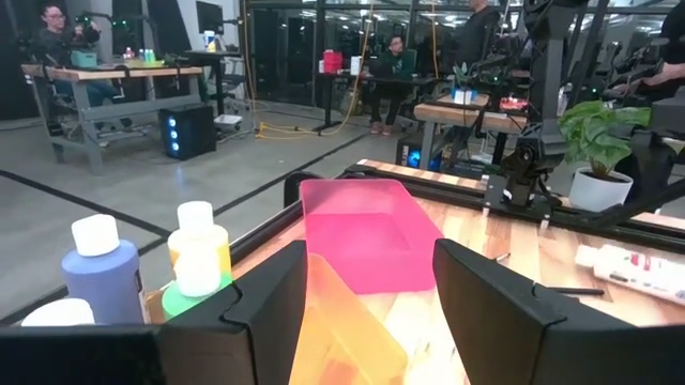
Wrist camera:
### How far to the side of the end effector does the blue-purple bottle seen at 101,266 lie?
Left: 0.194 metres.

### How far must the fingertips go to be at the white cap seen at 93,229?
0.248 metres.

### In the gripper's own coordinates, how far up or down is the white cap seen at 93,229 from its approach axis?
Down: 0.056 metres.

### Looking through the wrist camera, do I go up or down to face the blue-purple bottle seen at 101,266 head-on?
Down.

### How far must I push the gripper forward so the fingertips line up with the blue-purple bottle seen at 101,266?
0.127 metres.

